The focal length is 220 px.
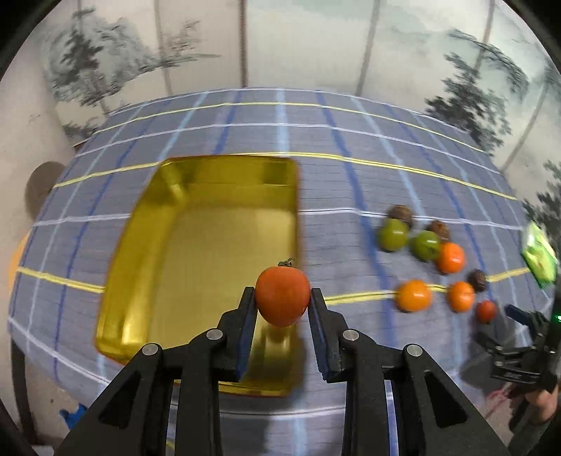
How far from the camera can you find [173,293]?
0.196m

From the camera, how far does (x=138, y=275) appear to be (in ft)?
0.648

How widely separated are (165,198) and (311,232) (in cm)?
19.2

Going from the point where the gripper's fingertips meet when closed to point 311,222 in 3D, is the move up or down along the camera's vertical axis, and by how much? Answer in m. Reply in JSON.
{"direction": "up", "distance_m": 0.052}

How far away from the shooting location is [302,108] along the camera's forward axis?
0.420 meters

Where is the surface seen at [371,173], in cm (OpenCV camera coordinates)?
(14.4, -10.1, 30.9)

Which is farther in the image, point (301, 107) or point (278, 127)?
point (301, 107)

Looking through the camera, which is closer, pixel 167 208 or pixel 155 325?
pixel 155 325

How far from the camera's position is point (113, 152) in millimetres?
331

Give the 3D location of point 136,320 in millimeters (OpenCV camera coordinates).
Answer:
(-150, 87, 174)

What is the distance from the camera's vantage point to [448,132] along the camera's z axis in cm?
48.3

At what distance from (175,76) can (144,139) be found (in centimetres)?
76.9

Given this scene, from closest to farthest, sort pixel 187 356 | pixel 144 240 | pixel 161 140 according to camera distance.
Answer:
pixel 187 356 < pixel 144 240 < pixel 161 140

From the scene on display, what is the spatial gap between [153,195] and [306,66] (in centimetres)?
82.4

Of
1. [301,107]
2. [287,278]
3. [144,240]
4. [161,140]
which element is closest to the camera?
[287,278]

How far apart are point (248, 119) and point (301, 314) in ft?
1.304

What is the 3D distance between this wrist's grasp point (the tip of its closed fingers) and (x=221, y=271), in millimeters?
103

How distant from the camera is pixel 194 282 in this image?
20.5cm

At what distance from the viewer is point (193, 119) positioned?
0.386 meters

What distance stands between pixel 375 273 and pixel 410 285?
0.044 meters

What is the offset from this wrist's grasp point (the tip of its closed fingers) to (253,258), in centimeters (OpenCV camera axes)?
(-2.8, -1.2, 9.3)

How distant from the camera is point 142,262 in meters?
0.206

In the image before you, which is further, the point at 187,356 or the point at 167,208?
the point at 167,208

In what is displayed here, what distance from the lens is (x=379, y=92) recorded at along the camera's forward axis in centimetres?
71.7

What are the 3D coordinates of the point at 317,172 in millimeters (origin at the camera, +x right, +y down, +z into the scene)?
(53, -95, 300)

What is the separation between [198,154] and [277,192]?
0.519 ft

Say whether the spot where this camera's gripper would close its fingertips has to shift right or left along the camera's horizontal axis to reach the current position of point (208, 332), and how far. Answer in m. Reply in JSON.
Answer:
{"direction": "left", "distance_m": 0.028}
